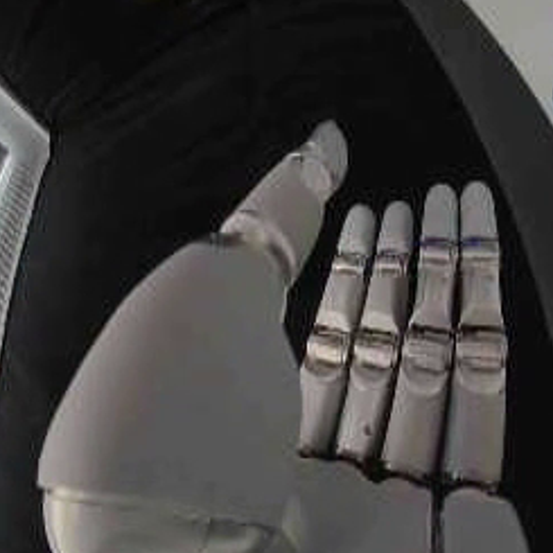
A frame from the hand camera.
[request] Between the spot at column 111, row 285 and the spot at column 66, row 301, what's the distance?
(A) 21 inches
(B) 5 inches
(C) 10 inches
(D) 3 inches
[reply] C
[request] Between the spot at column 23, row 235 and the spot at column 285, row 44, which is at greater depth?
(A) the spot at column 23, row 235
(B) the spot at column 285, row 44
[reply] A
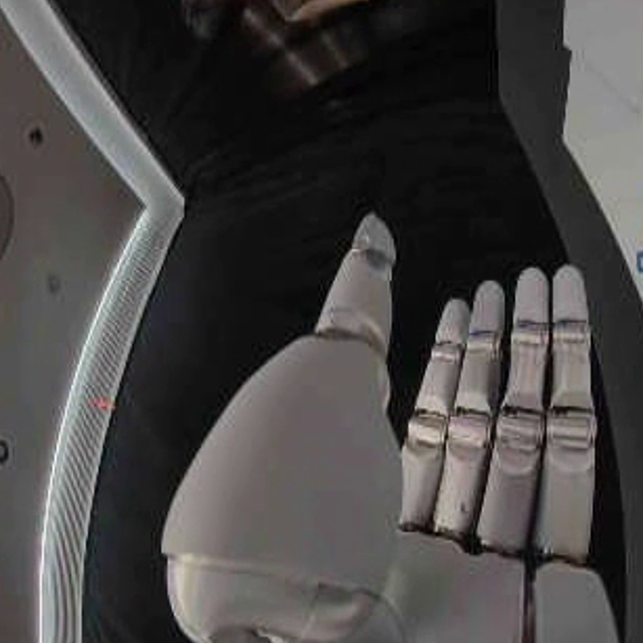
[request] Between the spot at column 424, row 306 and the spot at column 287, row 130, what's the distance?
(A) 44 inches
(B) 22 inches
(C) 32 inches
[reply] A
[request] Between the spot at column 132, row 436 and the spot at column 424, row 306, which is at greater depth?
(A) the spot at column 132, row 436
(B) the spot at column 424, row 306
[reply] A
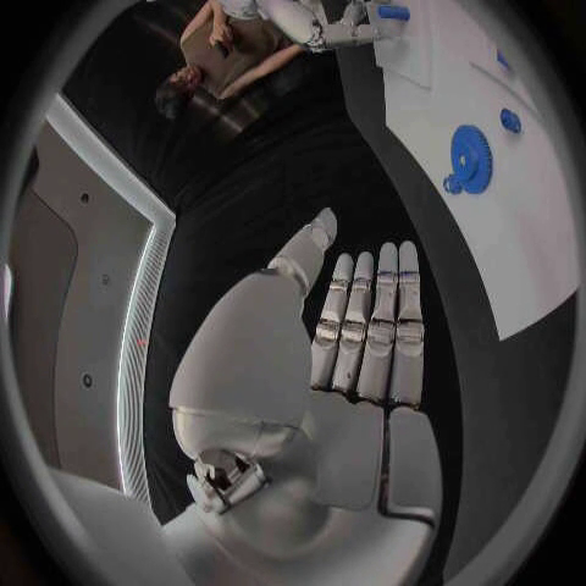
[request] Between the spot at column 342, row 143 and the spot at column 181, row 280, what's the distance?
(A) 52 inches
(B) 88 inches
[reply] A
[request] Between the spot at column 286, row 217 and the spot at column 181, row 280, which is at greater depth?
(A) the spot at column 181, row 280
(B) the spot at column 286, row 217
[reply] A
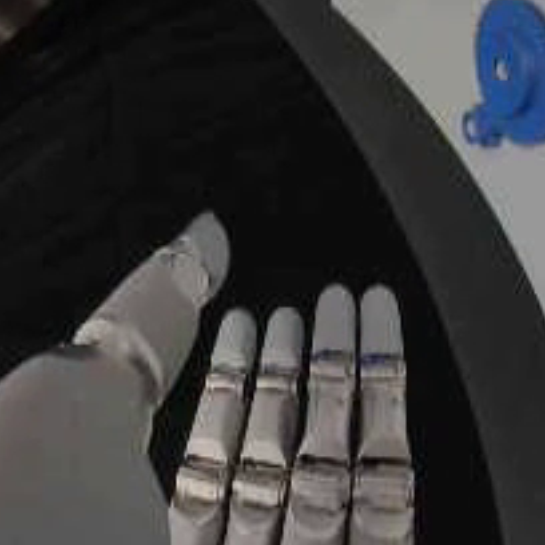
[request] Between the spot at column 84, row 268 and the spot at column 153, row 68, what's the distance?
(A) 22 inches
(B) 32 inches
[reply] A
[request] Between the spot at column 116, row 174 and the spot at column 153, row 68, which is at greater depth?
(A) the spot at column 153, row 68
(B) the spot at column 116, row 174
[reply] A
